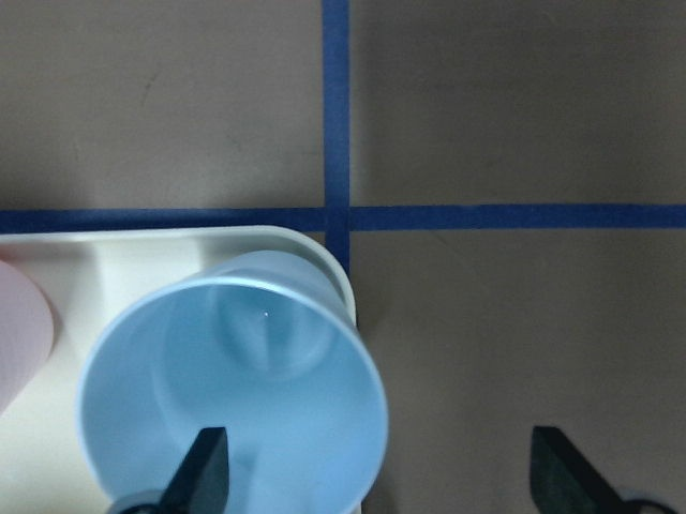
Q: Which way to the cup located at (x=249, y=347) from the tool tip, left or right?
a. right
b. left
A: b
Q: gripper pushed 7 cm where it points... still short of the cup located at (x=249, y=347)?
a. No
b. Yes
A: a
